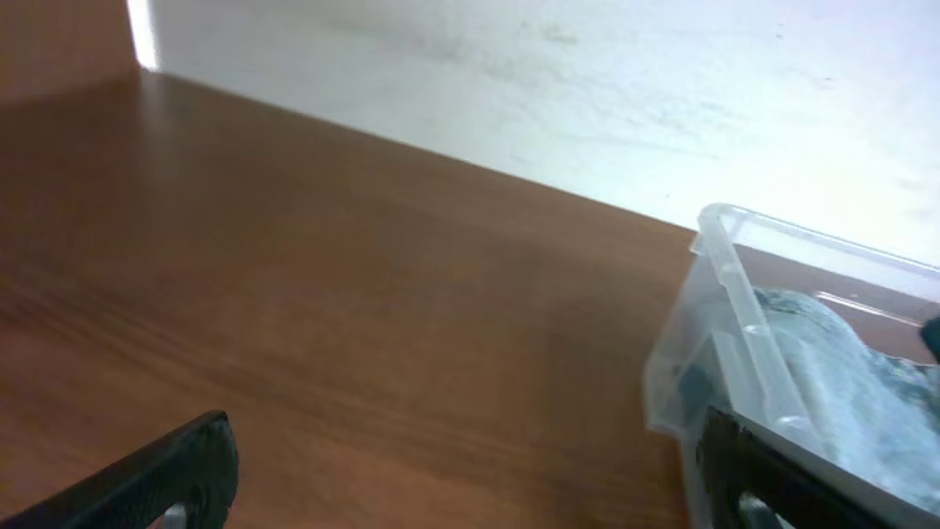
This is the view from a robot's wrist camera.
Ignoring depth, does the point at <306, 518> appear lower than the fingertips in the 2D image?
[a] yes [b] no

[a]

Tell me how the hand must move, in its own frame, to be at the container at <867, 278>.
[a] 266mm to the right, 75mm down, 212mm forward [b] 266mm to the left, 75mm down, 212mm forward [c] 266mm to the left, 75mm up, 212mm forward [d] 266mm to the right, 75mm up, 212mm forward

[a]

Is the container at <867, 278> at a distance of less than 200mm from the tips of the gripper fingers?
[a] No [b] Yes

[a]

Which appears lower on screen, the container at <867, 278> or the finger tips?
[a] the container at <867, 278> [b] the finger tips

[b]

